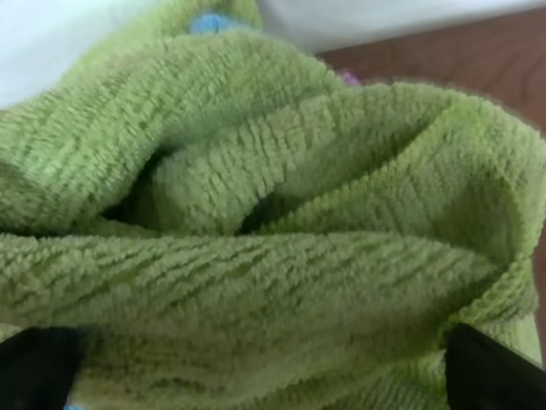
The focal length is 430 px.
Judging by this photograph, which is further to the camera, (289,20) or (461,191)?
(289,20)

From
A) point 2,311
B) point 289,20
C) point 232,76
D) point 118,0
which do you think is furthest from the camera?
point 289,20

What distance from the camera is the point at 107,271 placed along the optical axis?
0.250ft

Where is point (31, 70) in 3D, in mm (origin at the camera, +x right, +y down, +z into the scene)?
(-143, -80, 248)

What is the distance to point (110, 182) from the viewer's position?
0.288 ft

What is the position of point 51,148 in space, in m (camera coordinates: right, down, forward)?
(-0.044, -0.011, 0.084)

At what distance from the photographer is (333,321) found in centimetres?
8.6

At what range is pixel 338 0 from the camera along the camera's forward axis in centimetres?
26.3

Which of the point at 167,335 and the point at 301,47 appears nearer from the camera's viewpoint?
the point at 167,335

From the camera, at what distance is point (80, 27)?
0.233 metres

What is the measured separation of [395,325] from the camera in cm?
9.1

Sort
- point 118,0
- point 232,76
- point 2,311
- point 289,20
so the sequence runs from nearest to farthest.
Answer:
point 2,311, point 232,76, point 118,0, point 289,20

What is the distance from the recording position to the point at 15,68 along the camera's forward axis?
24.4 cm

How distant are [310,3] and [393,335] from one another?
0.735 ft

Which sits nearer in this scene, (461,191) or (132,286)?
(132,286)

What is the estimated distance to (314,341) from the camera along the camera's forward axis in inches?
3.44

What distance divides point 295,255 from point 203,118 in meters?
0.038

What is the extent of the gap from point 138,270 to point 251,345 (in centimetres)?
2.6

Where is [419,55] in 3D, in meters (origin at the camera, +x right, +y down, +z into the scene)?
(0.090, -0.092, 0.266)

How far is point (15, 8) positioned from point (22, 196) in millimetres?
184

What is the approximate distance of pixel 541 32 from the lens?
275 millimetres

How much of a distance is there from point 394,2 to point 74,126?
0.817 feet
